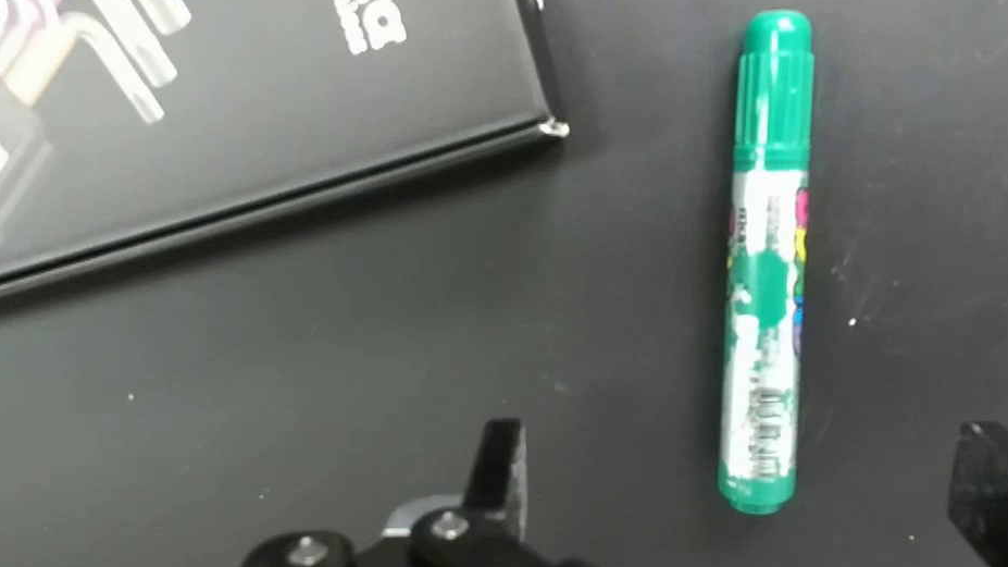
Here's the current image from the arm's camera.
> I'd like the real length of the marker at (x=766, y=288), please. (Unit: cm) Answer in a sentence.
The real-world length of the marker at (x=766, y=288) comes to approximately 12 cm.
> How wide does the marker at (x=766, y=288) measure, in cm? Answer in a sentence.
To grasp the marker at (x=766, y=288), the gripper must open about 2 cm.
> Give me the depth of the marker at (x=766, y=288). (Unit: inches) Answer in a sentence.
The marker at (x=766, y=288) appears at a camera distance of 7 in.
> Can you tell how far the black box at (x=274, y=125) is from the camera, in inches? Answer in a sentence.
Relative to the camera, the black box at (x=274, y=125) sits at a depth of 7 in.
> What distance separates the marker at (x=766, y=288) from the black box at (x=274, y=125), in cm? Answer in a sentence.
The direct distance between the marker at (x=766, y=288) and the black box at (x=274, y=125) works out to 11 cm.
